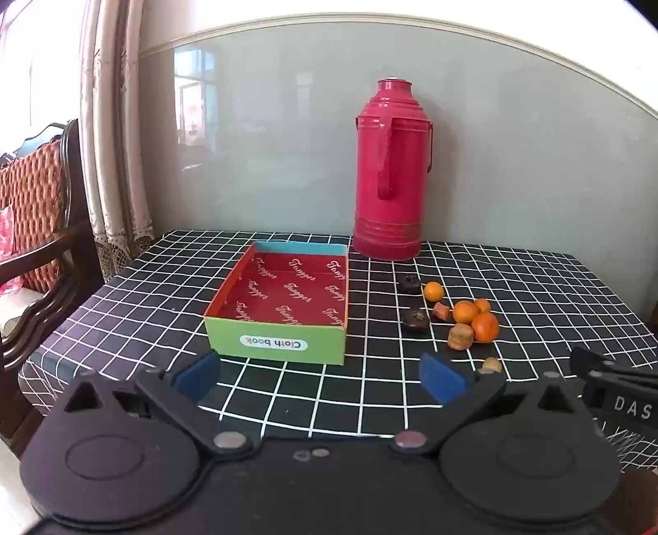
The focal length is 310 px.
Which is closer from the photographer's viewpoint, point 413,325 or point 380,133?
point 413,325

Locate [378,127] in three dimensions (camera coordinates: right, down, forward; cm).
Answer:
(9.8, -26.1, 47.5)

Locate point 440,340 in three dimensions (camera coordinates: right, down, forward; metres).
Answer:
(0.157, 0.082, 0.379)

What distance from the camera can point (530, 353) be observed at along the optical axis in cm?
34.1

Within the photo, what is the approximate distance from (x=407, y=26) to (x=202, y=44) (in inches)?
19.46

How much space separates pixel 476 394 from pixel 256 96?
0.732 m

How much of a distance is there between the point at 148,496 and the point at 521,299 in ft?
1.889

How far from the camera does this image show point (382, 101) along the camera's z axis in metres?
0.481

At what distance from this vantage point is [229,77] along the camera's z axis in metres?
0.592

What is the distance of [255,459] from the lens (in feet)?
0.175

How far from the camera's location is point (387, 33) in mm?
505

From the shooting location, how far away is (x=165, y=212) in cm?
76.9

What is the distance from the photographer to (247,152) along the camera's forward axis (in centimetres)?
67.4

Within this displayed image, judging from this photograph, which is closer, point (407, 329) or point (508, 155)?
point (407, 329)

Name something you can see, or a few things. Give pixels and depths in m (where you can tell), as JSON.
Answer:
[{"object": "small tan fruit", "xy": [491, 364]}, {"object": "tall red thermos", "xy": [392, 173], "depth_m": 0.513}, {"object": "open cardboard box", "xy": [279, 348], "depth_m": 0.334}, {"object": "wooden chair", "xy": [45, 230]}]

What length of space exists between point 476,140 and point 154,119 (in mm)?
817

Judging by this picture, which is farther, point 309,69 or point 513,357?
point 309,69

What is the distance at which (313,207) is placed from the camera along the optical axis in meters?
0.714
